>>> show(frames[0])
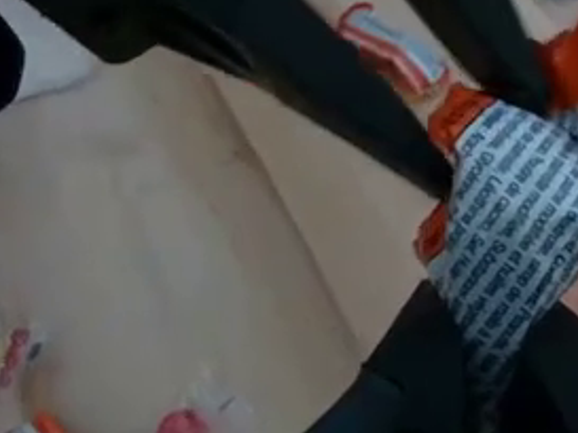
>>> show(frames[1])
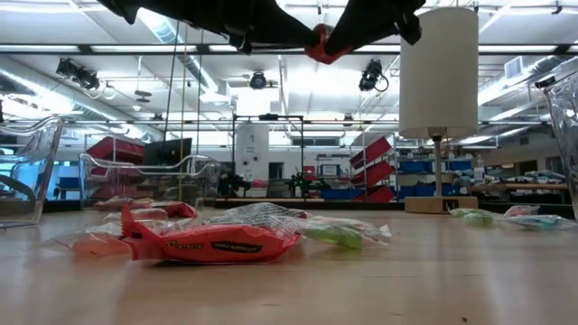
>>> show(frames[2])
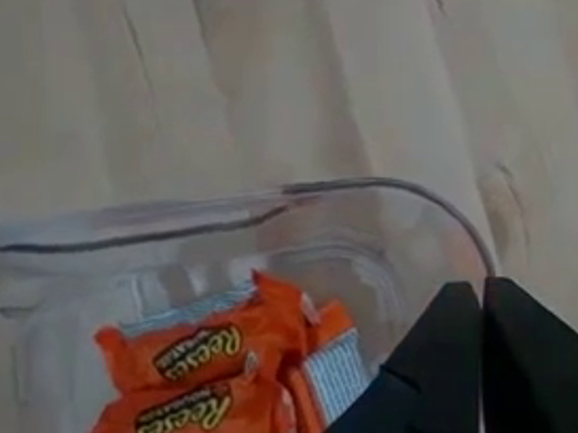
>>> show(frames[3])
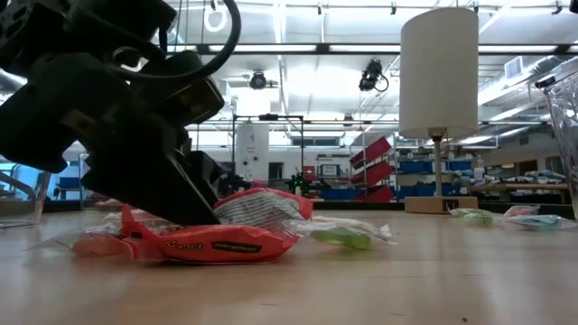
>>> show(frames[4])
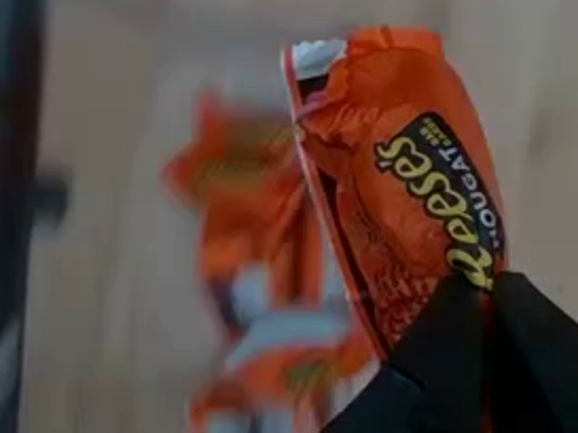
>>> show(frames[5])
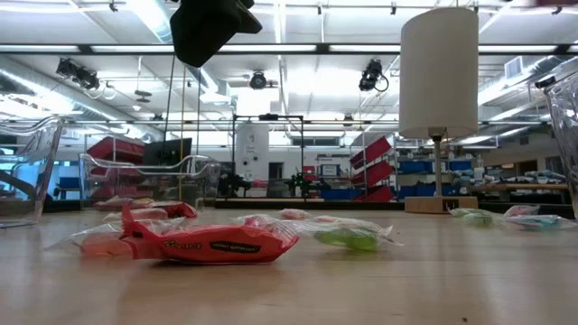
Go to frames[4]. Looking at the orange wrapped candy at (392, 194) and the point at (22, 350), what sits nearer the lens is the orange wrapped candy at (392, 194).
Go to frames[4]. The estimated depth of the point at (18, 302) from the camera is 15.0 inches.
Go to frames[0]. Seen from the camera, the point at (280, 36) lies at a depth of 3.9 inches.
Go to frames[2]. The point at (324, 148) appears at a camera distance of 10.9 inches.
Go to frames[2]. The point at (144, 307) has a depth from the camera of 10.8 inches.
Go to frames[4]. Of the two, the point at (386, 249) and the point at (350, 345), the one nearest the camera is the point at (386, 249).
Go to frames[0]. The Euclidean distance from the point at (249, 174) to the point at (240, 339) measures 3.6 inches.
